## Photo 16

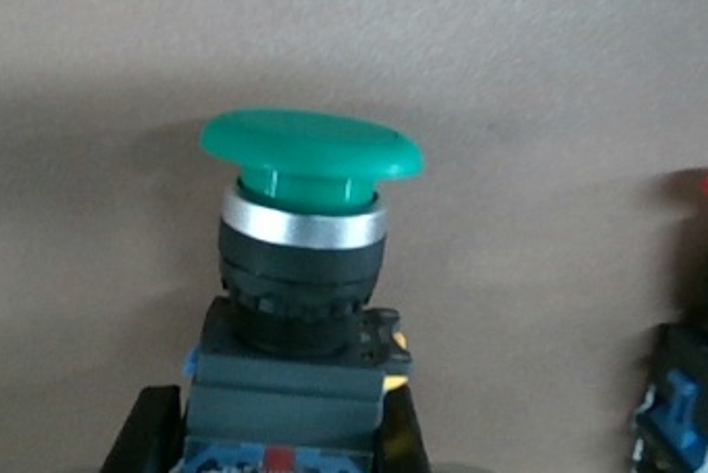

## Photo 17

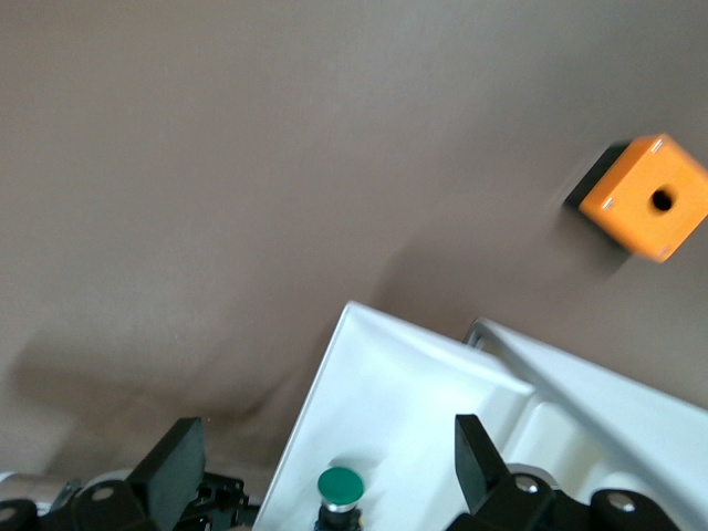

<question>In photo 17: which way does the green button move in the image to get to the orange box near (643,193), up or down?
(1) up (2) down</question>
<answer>1</answer>
